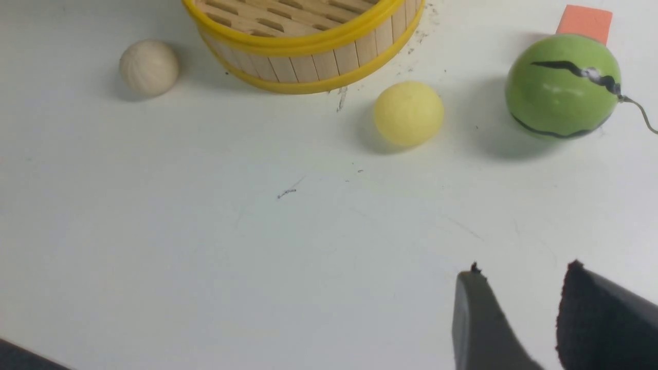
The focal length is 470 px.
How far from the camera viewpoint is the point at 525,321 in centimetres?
31.8

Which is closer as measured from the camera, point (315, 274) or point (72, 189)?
point (315, 274)

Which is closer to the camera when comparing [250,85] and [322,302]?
[322,302]

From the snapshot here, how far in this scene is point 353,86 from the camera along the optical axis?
0.411m

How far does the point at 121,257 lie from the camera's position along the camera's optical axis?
38.3 cm

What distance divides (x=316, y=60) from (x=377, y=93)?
62 millimetres

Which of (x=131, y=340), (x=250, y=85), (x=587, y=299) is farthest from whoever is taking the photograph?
(x=250, y=85)

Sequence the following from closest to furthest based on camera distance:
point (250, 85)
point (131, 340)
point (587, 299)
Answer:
1. point (587, 299)
2. point (131, 340)
3. point (250, 85)

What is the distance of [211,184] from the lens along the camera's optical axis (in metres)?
0.395

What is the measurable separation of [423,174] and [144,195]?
237 mm

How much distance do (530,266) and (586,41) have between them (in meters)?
0.157

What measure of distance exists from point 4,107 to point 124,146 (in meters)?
0.150

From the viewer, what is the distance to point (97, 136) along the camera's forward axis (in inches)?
16.98

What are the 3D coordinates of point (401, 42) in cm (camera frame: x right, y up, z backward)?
(5.5, 13.3, -41.1)

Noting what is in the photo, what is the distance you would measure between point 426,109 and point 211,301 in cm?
22.0

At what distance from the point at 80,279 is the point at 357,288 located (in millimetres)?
227

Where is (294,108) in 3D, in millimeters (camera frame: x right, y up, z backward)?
(-39, 75, -411)

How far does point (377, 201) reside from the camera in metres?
0.368

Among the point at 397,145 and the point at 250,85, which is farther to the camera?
the point at 250,85

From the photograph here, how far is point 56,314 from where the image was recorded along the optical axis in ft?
1.227

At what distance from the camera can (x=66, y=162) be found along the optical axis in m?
0.426

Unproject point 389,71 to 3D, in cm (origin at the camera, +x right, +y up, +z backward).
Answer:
(4.5, 10.8, -41.1)

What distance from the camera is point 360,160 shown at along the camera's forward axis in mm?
383
